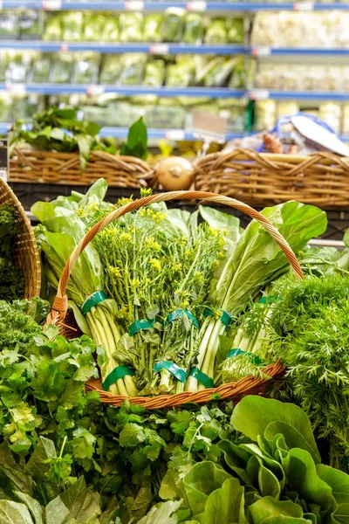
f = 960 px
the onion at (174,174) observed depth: 233 centimetres
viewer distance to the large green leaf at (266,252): 176 centimetres
